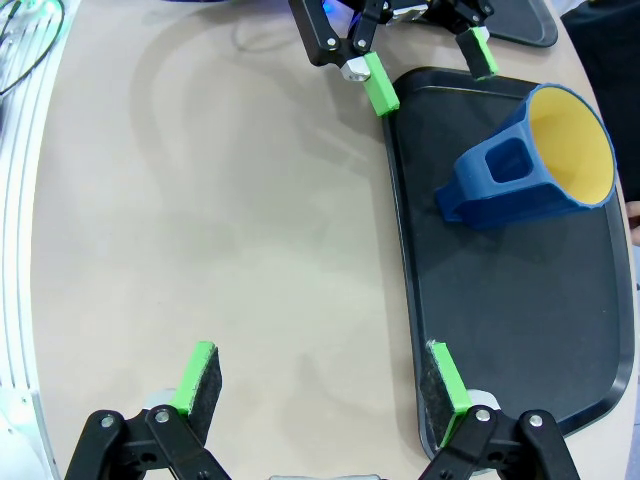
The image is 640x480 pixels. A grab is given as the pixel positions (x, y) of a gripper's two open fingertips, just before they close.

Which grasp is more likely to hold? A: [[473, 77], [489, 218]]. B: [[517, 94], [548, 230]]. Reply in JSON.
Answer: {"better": "B", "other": "slips"}

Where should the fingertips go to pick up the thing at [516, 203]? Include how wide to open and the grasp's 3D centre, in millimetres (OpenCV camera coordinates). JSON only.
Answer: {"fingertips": [[507, 97], [586, 214]], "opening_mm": 89, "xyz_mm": [142, -57, 188]}

